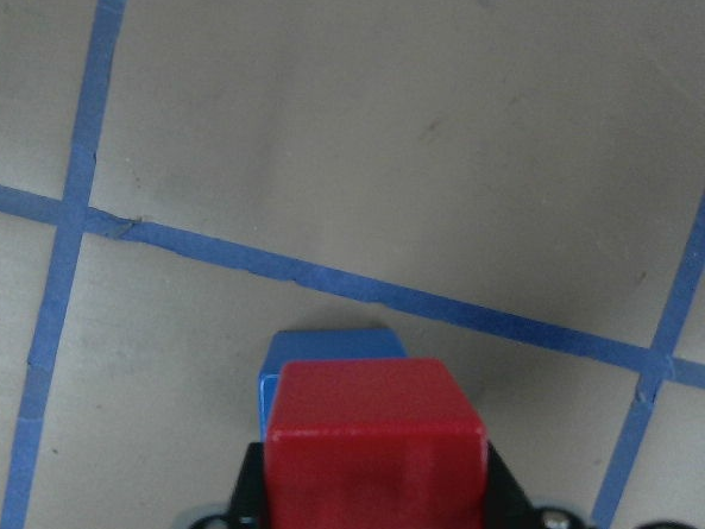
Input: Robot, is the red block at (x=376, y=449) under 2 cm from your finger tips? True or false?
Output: false
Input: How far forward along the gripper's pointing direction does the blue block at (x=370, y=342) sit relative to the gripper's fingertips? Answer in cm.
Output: 4.4 cm
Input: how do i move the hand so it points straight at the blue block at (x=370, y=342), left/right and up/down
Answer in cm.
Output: right by 0.4 cm, up by 2.7 cm
